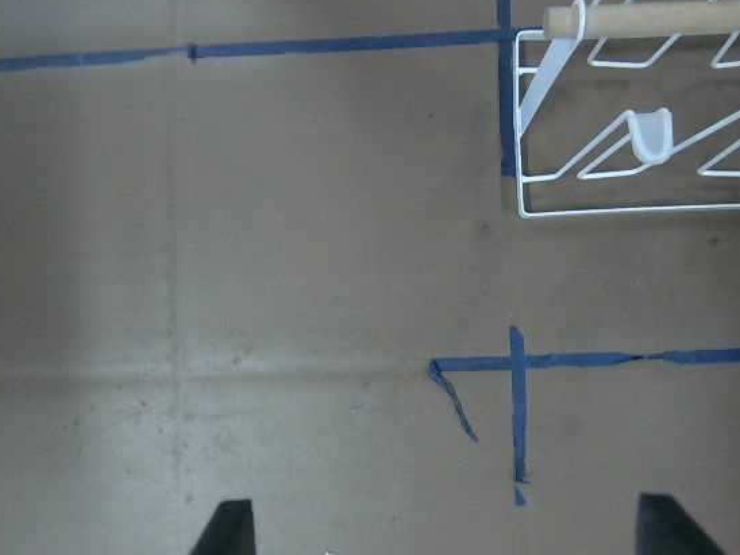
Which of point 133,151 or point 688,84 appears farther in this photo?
point 133,151

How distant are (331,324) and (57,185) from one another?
0.769ft

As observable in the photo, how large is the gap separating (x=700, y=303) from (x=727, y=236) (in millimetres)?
51

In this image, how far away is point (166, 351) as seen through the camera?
0.473m

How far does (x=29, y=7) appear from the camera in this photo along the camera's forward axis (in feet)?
1.622

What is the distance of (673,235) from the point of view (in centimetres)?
44.3

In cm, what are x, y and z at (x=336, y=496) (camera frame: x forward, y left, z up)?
(45.6, 2.4, -15.9)

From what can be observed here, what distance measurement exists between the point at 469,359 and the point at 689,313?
6.31 inches

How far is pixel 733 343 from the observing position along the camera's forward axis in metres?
0.436

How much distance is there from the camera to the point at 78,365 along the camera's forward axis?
47.9 centimetres

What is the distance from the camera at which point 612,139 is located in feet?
1.470

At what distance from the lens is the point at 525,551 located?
1.450 feet

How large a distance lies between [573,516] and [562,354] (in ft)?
0.379

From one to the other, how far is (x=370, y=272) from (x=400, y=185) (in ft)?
0.221

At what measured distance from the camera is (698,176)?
442mm

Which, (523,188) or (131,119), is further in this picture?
(131,119)

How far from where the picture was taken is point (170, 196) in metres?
0.478

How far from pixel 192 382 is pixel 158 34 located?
264mm

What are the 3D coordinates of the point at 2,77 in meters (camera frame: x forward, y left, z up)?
(0.494, 0.283, 0.154)

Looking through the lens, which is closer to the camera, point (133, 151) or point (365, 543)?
point (365, 543)

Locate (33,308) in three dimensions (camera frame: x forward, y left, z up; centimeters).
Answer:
(48.4, 25.4, -2.4)
